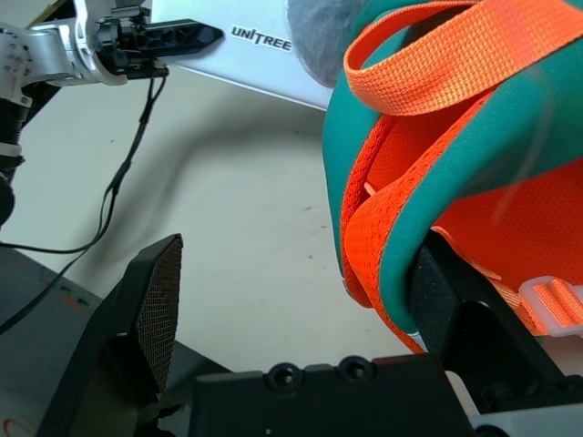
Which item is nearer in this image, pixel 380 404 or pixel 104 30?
pixel 380 404

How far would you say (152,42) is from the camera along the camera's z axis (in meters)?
0.331

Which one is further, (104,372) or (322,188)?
(322,188)

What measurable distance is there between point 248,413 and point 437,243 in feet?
0.234

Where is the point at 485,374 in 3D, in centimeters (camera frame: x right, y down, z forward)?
(4.7, 3.7, 8.4)

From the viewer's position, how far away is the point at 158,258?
0.104m

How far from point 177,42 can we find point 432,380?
0.352m

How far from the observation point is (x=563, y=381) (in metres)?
0.066

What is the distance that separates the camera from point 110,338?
0.257 feet

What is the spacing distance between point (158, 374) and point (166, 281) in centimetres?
2.7

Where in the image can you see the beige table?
[236, 219]

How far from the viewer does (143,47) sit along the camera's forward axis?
1.094 ft

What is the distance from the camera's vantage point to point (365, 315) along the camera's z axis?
361 mm

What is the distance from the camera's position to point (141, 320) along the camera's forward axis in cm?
8.5

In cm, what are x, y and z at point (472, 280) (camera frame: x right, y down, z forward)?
(4.6, 1.6, 8.9)

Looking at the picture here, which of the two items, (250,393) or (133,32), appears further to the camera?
(133,32)

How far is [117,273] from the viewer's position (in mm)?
444
